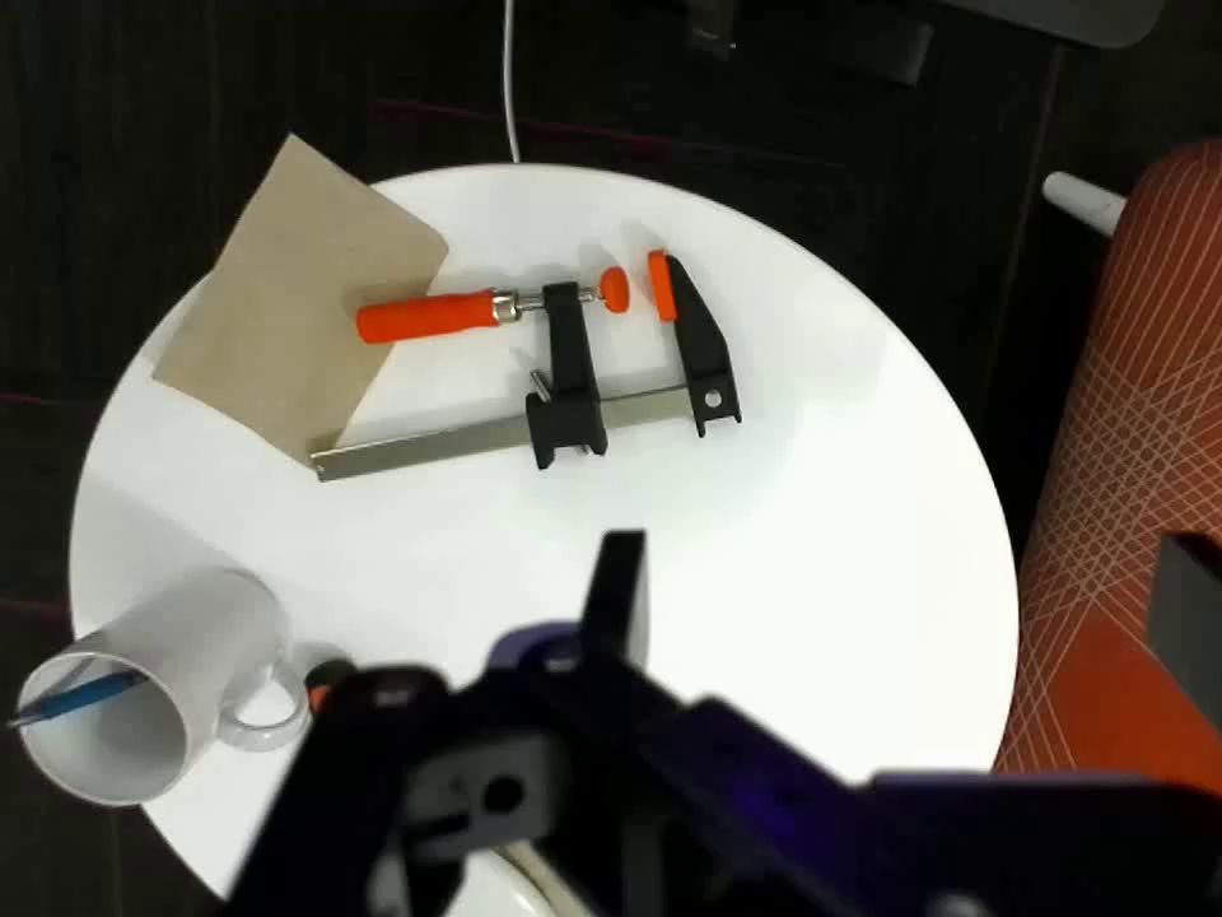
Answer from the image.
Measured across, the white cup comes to 3 inches.
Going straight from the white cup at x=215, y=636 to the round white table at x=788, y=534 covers 13 inches.
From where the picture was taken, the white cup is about 21 inches away.
